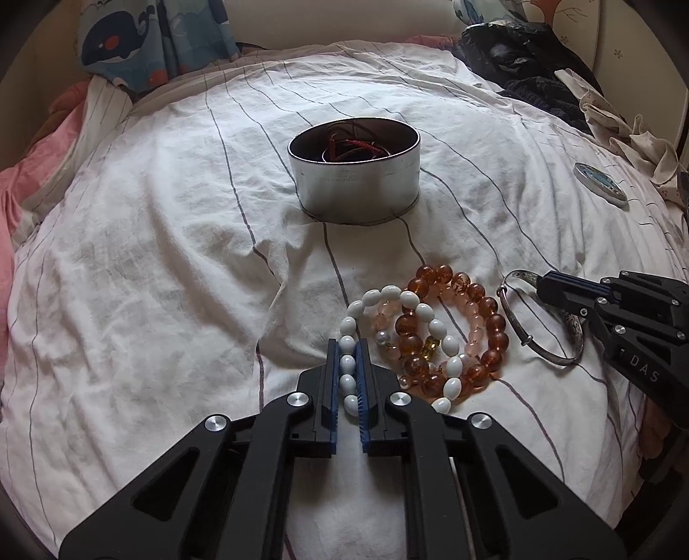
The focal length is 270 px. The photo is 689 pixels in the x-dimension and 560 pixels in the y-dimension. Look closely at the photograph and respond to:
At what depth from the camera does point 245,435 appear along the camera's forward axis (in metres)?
0.067

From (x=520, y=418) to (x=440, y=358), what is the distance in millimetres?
50

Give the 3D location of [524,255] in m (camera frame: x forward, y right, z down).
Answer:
(0.162, 0.134, -0.019)

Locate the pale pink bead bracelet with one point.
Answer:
(471, 321)

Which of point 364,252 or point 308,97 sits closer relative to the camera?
point 364,252

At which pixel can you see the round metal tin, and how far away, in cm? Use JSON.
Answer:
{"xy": [355, 181], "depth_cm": 15.6}

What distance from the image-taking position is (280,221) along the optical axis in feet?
0.525

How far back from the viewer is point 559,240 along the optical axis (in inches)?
6.50

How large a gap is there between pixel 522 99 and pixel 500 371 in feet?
2.386

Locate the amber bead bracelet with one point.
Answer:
(473, 293)

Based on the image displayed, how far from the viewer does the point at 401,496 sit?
0.236 feet

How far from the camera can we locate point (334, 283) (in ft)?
0.470

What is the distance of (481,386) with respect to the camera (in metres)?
0.104

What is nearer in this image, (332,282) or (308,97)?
(332,282)

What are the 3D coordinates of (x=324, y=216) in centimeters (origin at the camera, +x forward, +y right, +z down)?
(18.2, -1.2, -4.5)

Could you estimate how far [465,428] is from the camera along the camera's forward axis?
65 millimetres

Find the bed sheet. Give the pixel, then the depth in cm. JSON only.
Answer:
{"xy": [150, 258], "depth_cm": 14.3}

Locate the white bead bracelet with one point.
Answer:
(424, 310)

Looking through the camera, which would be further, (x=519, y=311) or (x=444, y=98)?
(x=444, y=98)

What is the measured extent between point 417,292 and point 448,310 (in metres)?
0.021

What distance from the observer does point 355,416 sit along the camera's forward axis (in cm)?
9.8

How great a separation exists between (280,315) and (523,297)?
14.5 cm
